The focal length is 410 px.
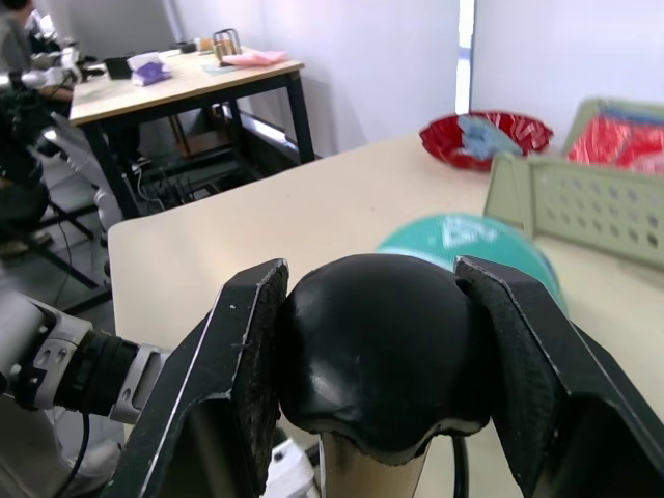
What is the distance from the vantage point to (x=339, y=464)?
80 millimetres

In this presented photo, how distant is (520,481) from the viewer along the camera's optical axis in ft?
0.22

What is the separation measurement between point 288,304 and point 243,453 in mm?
30

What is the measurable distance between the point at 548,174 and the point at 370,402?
1.643 ft

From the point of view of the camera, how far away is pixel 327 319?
7.5 cm

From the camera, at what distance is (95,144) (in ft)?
4.33

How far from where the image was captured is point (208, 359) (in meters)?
0.06

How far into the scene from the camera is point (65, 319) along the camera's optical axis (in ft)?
1.00

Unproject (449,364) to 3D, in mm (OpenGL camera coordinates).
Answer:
(21, -21, -70)

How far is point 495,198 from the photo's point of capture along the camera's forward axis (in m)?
0.54

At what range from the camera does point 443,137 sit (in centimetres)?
79.6

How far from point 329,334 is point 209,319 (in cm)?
2.1

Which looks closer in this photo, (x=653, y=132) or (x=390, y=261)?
(x=390, y=261)

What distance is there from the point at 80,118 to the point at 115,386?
125.3cm

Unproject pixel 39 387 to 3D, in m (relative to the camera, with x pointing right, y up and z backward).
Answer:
(-0.199, -0.098, -0.273)

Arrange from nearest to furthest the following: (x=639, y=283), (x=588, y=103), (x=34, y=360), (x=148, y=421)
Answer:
(x=148, y=421), (x=34, y=360), (x=639, y=283), (x=588, y=103)

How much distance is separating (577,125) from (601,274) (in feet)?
0.92

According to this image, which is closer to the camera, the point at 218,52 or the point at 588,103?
the point at 588,103

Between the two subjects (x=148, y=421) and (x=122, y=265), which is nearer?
(x=148, y=421)

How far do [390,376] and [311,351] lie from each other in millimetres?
15

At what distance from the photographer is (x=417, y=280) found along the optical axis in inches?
3.22

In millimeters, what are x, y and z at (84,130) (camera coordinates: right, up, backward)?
(-788, 365, -1283)

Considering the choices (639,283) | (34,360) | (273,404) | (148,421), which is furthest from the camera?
(639,283)
